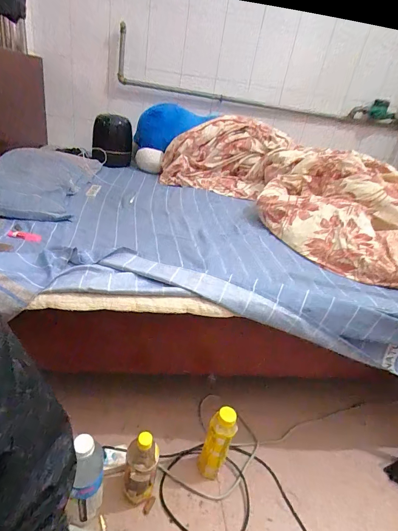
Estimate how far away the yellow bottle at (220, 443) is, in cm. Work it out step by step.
Endpoints: (230, 406), (202, 476)
Actual span ≈ 18.4 cm
Apparent span = √((230 - 202)² + (476 - 406)²) = 75 px
Focal length ≈ 310 px
Distance from the camera = focal length · actual span / apparent span = 310 · 18.4 / 75 = 76.1 cm
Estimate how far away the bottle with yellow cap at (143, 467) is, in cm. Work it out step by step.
Endpoints: (145, 430), (137, 505)
Actual span ≈ 17.0 cm
Apparent span = √((145 - 137)² + (505 - 430)²) = 75 px
Distance from the camera = focal length · actual span / apparent span = 310 · 17.0 / 75 = 70.3 cm
